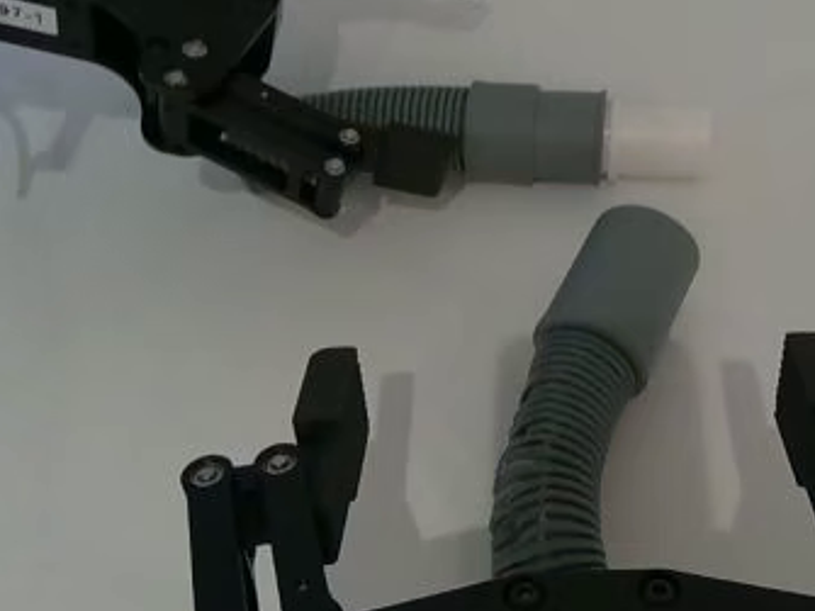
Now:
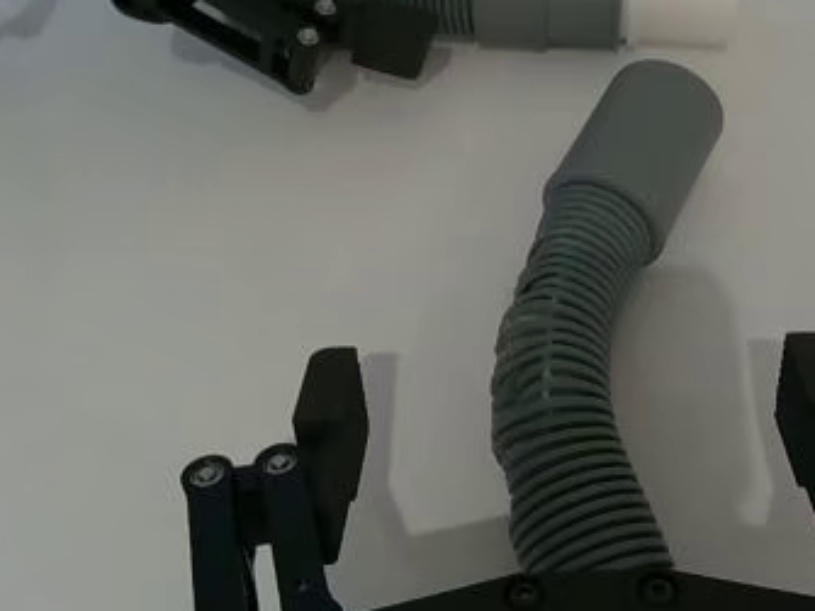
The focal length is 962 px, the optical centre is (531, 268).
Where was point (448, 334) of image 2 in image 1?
[460, 461]
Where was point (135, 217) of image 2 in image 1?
[162, 348]
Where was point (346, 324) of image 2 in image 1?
hidden
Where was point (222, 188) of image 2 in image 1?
[244, 319]
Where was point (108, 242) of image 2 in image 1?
[137, 372]
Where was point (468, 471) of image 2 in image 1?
hidden
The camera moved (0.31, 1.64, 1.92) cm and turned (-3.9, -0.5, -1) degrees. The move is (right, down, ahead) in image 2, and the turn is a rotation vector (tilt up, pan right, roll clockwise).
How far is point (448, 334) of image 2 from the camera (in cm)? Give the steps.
In image 1: (460, 461)
Lens distortion: small
Without the rotation = (460, 461) rotated by (3.9, 0.5, 1) degrees = (466, 392)
Parallax in y = 392 − 334 = 58 px
Pixels from centre = 392 − 268 = 124 px
Depth = (focal length × move down − pixels from centre × move ahead) ÷ parallax = (962 × 1.64 − 124 × 1.92) ÷ 58 = (1577.68 − 238.08) ÷ 58 = 1339.6 ÷ 58 = 23.1 cm
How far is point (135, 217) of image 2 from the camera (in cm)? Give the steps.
In image 1: (162, 348)
Lens distortion: small
Without the rotation = (162, 348) rotated by (3.9, 0.5, 1) degrees = (172, 276)
Parallax in y = 276 − 217 = 59 px
Pixels from centre = 276 − 268 = 8 px
Depth = (focal length × move down − pixels from centre × move ahead) ÷ parallax = (962 × 1.64 − 8 × 1.92) ÷ 59 = (1577.68 − 15.36) ÷ 59 = 1562.32 ÷ 59 = 26.5 cm
